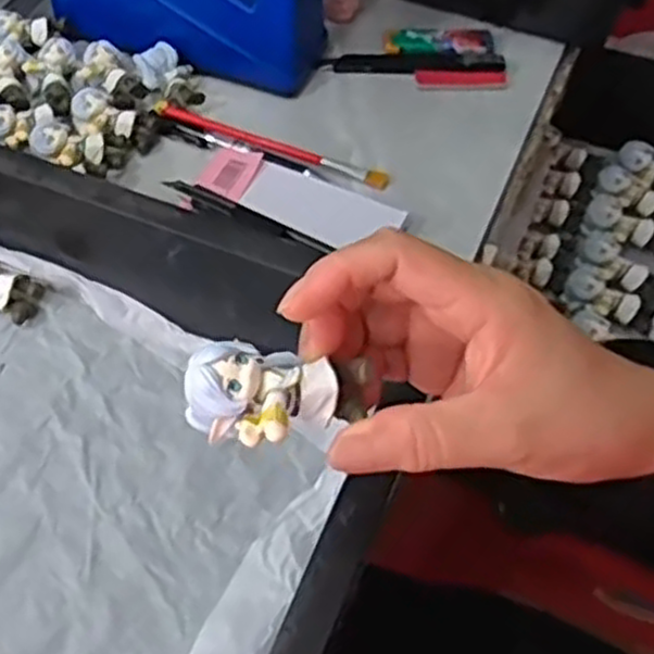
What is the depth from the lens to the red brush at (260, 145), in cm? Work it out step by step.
Edges: (154, 111), (388, 186)
True span across the view ≈ 16.7 cm
Span in pixels = √((388 - 154)² + (186 - 111)²) = 246 px
Focal length ≈ 820 px
Distance = focal length × true span / span in pixels = 820 × 16.7 / 246 = 55.7 cm
